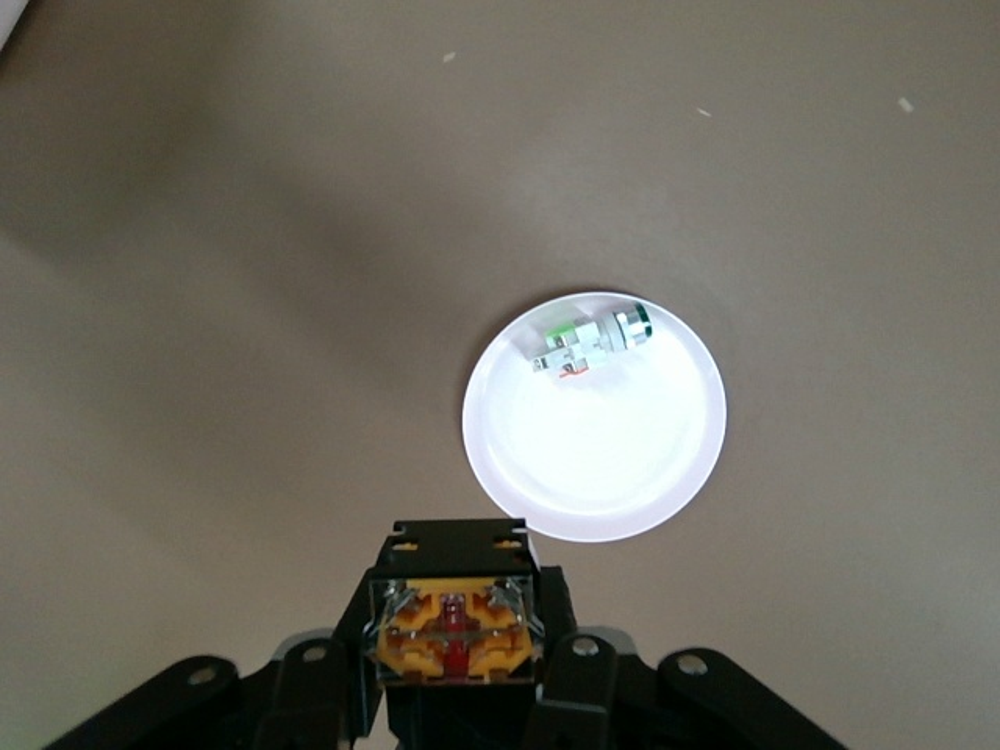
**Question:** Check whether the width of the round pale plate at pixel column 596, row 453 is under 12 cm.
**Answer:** No.

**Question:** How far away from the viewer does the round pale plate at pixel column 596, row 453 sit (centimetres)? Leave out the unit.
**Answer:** 44.2

